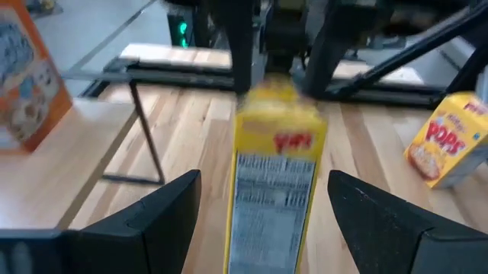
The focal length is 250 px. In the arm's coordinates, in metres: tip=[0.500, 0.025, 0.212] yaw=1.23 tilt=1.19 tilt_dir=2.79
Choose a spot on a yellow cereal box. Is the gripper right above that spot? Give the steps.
Yellow cereal box: pixel (280, 125)
Spot straight below the gripper: (266, 202)
Offset right in the picture ≈ 0.005 m
Offset up in the picture ≈ 0.016 m
Picture right, in the arm's axes = (cos(yaw), sin(yaw)) = (cos(1.23), sin(1.23)) = (0.334, 0.942)
Picture up, in the arm's axes = (-sin(yaw), cos(yaw)) = (-0.942, 0.334)
Move = offset right × picture right + offset up × picture up = 0.005 × (0.334, 0.942) + 0.016 × (-0.942, 0.334) = (-0.013, 0.010) m
Goal = tip + move = (0.500, 0.025) + (-0.013, 0.010) = (0.487, 0.035) m
Length of the move = √((-0.013)² + 0.010²) = 0.016 m
Lined up (within 0.02 m)? 0.016 < 0.02, so yes
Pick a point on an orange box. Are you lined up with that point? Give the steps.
Orange box: pixel (34, 95)
Spot straight below the gripper: (266, 202)
Offset right in the picture ≈ -0.186 m
Offset up in the picture ≈ 0.109 m
Picture right, in the arm's axes = (cos(yaw), sin(yaw)) = (cos(1.23), sin(1.23)) = (0.334, 0.942)
Picture up, in the arm's axes = (-sin(yaw), cos(yaw)) = (-0.942, 0.334)
Move = offset right × picture right + offset up × picture up = -0.186 × (0.334, 0.942) + 0.109 × (-0.942, 0.334) = (-0.165, -0.139) m
Goal = tip + move = (0.500, 0.025) + (-0.165, -0.139) = (0.335, -0.114) m
Length of the move = √((-0.165)² + (-0.139)²) = 0.216 m
Lined up (within 0.02 m)? 0.216 ≥ 0.02, so no
